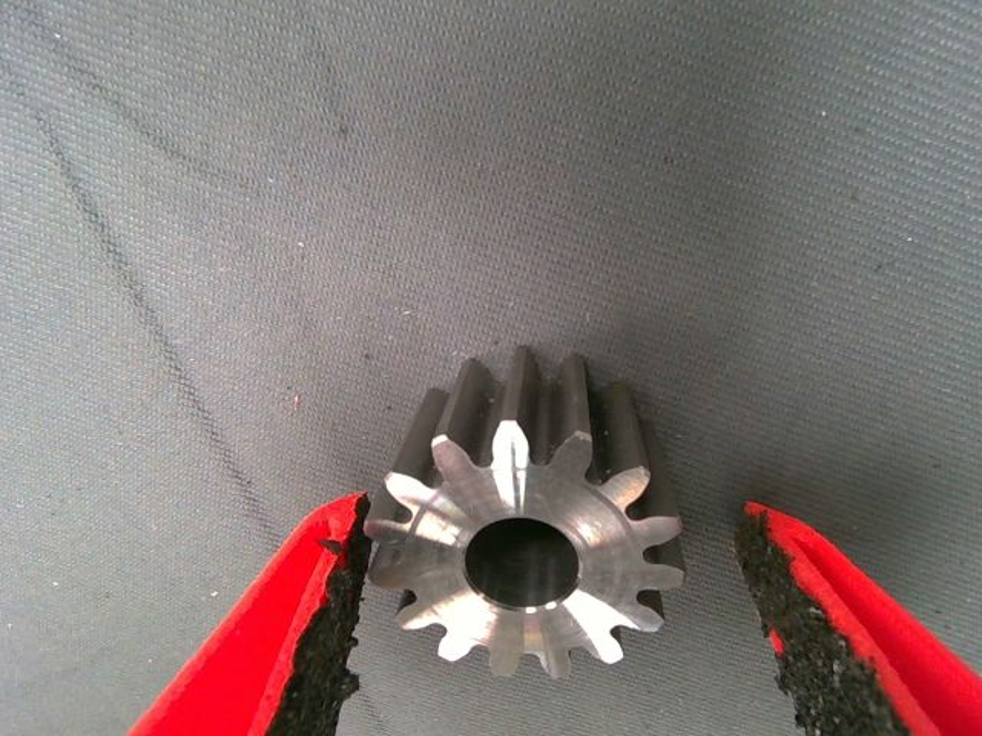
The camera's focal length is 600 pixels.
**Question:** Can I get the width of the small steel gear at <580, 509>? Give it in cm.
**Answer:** Roughly 4.1 cm.

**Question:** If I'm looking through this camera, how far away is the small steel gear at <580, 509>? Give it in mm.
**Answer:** Roughly 76 mm.

